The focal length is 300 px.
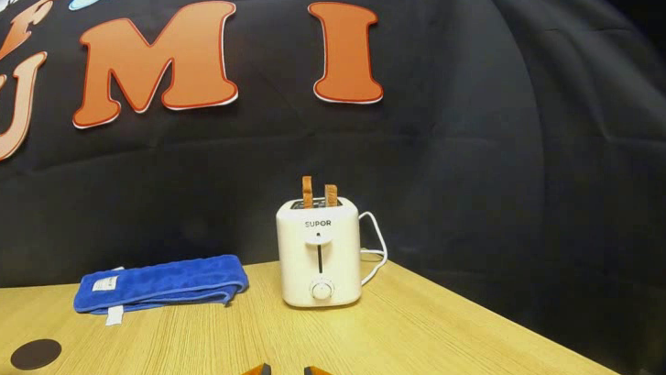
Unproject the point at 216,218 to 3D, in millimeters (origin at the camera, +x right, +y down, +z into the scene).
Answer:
(-259, 74, 615)

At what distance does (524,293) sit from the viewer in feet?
1.962

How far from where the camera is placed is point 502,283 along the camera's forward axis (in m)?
0.636

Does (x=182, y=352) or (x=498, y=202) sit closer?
(x=182, y=352)

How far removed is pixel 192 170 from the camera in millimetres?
583

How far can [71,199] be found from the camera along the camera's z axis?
0.479 meters

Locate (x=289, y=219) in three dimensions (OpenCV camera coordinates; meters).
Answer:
(-0.062, 0.053, 0.421)

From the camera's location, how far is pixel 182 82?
54.5 centimetres

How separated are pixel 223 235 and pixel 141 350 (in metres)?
0.376

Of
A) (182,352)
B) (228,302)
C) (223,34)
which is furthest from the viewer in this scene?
(223,34)

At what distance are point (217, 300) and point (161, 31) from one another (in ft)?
2.233

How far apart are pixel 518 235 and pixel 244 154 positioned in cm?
68.7

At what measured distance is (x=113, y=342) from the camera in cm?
27.6

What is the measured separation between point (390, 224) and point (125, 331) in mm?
655

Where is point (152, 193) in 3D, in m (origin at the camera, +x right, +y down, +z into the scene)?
(-0.390, -0.001, 0.557)

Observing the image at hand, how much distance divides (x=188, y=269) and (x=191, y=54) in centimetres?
54.9

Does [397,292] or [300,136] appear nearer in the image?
[397,292]

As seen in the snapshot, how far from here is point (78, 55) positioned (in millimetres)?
434

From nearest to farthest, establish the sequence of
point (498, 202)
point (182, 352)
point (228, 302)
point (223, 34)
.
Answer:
point (182, 352) < point (228, 302) < point (223, 34) < point (498, 202)

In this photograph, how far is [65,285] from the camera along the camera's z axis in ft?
1.549

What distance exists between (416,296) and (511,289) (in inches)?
15.37

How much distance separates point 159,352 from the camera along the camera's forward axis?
272 millimetres

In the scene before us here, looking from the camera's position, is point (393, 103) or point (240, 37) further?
point (393, 103)
